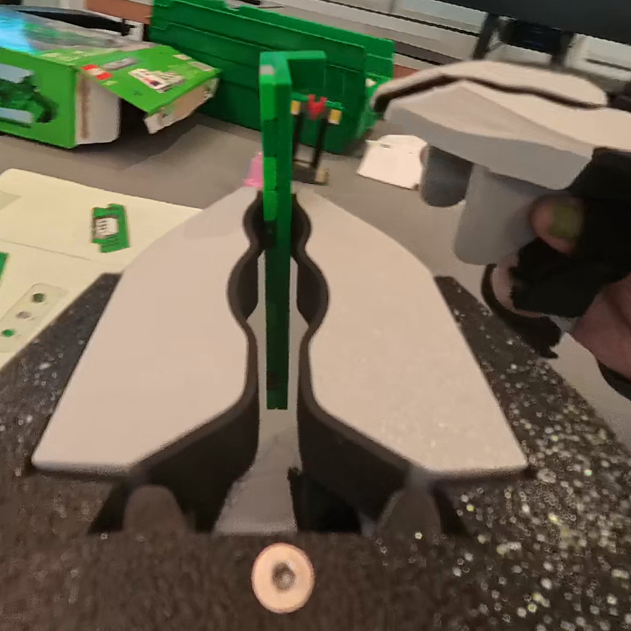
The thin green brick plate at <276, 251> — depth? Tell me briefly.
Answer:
Close to 121 millimetres.
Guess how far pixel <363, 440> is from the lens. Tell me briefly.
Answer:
72 millimetres.
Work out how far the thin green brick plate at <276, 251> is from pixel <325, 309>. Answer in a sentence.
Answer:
They're about 36 millimetres apart.
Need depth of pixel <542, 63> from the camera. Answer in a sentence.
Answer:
It's 184 millimetres away.
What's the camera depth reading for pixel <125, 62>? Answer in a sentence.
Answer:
That's 433 millimetres.
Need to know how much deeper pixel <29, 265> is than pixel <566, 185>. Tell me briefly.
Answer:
Just about 131 millimetres.
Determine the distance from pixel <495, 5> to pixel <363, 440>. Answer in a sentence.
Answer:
I'd say 2992 millimetres.
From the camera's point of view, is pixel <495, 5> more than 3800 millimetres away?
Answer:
Nope
